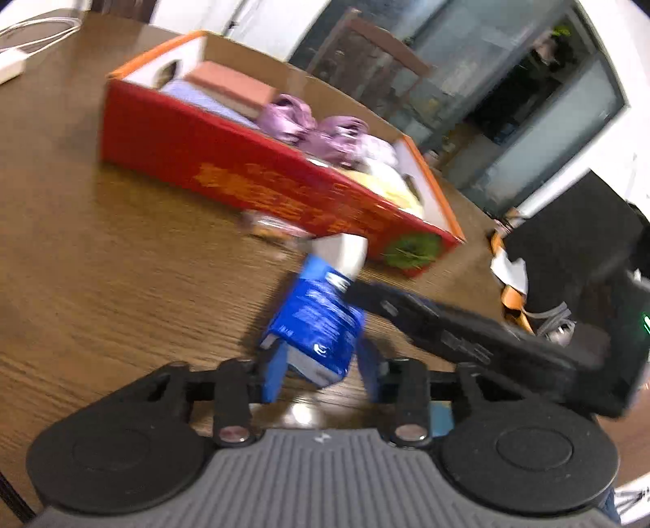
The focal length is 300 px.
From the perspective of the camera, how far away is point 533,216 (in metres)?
0.602

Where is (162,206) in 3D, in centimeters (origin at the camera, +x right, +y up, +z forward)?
(-11.4, 4.6, 18.9)

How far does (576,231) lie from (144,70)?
74.0cm

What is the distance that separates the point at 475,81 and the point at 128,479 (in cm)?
235.1

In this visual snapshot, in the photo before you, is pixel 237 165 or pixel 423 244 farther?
pixel 423 244

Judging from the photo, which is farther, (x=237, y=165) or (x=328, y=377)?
(x=237, y=165)

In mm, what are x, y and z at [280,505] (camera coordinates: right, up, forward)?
(-7, -39, 39)

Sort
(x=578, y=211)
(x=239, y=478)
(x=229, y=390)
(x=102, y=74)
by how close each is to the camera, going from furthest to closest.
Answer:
1. (x=578, y=211)
2. (x=102, y=74)
3. (x=229, y=390)
4. (x=239, y=478)

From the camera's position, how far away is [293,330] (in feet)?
0.526

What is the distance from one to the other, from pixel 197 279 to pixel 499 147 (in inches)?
100.93

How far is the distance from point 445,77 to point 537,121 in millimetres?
874

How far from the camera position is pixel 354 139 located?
12.22 inches

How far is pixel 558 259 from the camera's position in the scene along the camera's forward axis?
490 millimetres

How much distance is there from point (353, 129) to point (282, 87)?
0.122 meters

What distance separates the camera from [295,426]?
0.159 meters

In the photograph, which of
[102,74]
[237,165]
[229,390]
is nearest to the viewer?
[229,390]

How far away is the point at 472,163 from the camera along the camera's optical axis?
7.363 ft

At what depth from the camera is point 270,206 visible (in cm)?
22.5

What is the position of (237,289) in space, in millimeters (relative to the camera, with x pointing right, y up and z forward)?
(-56, -11, 190)

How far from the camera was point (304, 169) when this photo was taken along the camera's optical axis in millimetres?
199

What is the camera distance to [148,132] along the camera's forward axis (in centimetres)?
16.2

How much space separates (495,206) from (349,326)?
284.3cm

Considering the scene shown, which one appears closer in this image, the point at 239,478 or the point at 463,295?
the point at 239,478
